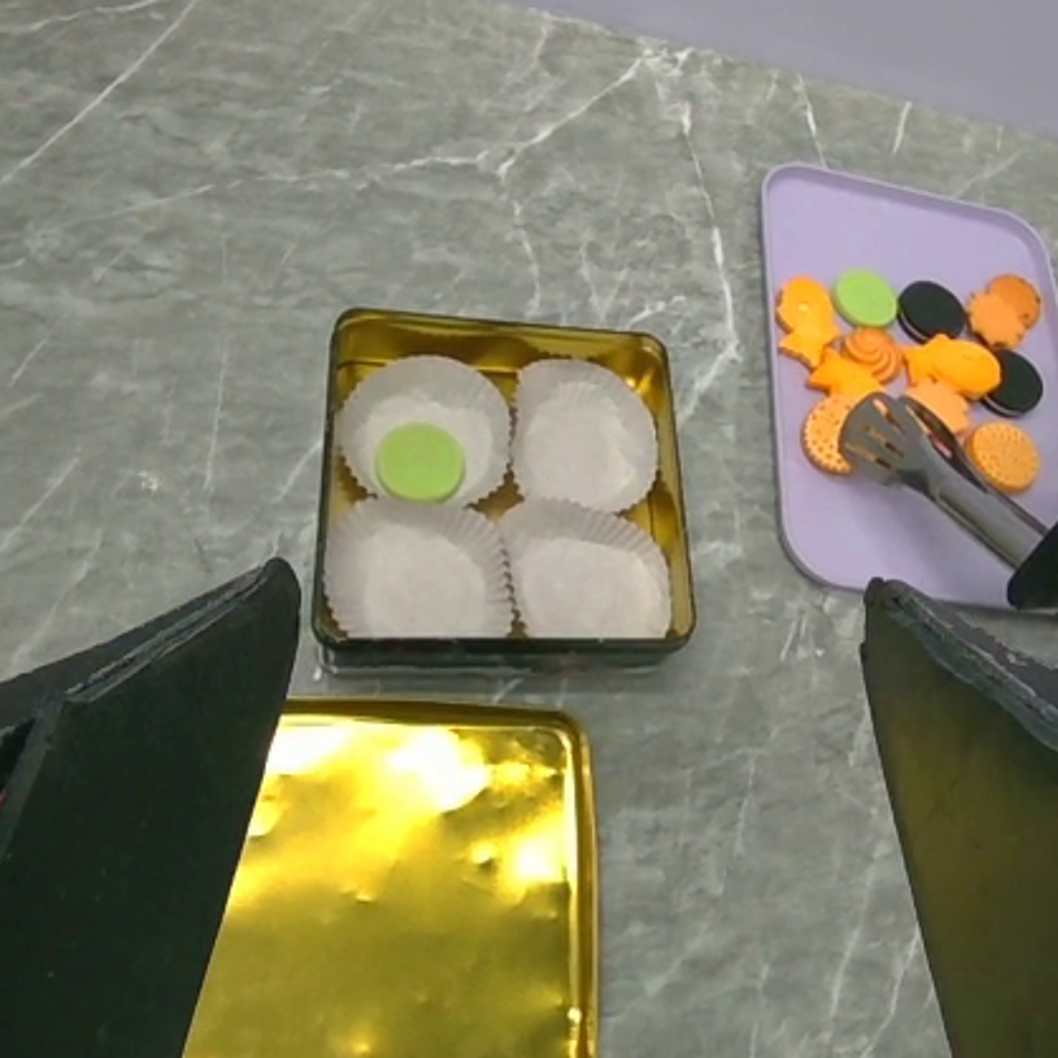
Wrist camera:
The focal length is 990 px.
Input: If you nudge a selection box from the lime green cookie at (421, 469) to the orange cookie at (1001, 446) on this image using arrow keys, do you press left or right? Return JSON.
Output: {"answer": "right"}
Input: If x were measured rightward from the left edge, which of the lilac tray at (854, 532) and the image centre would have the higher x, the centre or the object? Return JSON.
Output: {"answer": "the object"}
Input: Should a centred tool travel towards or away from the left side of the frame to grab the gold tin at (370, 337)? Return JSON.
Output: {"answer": "towards"}
